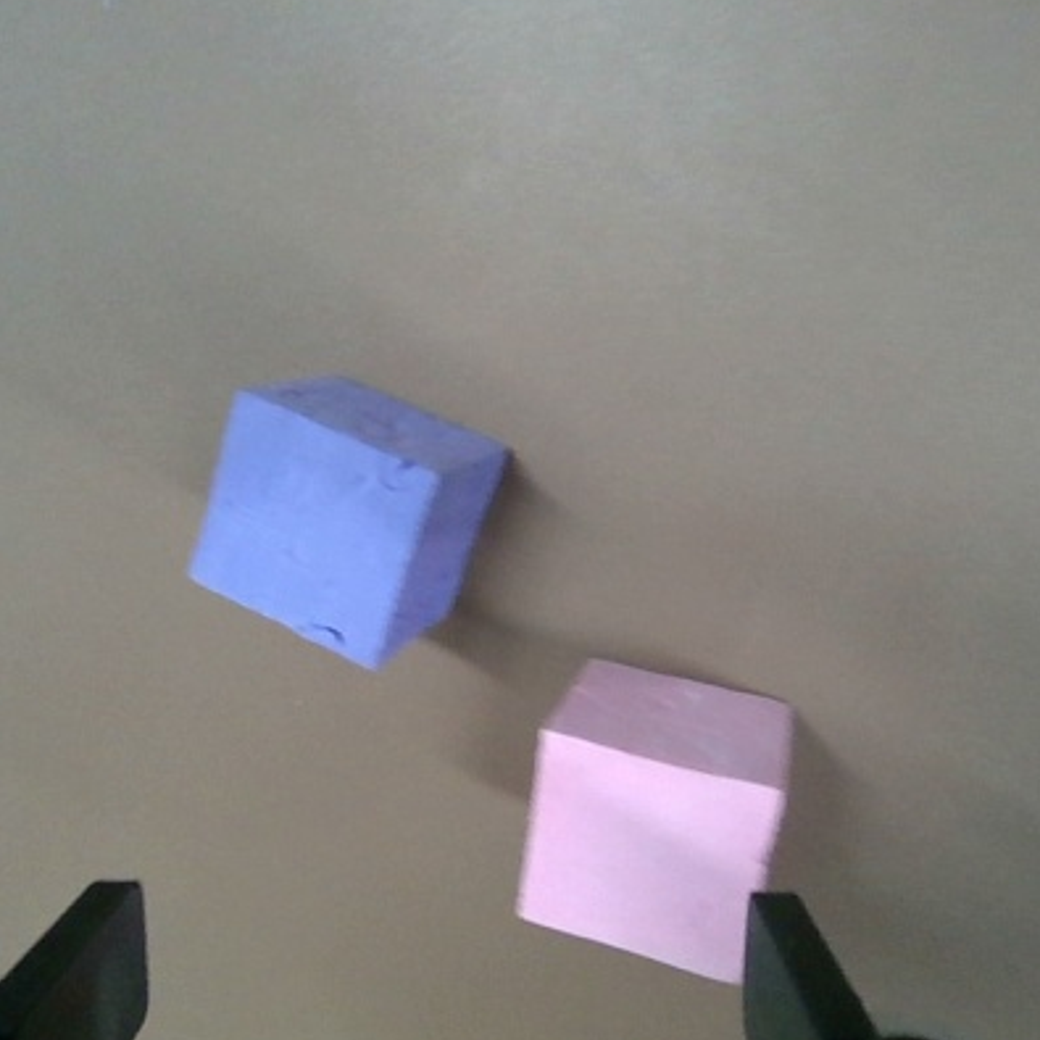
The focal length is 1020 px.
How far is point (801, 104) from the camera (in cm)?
26.8
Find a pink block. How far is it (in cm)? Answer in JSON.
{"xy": [664, 772], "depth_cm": 26.3}
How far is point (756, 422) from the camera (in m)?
0.291
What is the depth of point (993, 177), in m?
0.259
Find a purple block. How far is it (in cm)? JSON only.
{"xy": [348, 496], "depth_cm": 27.1}
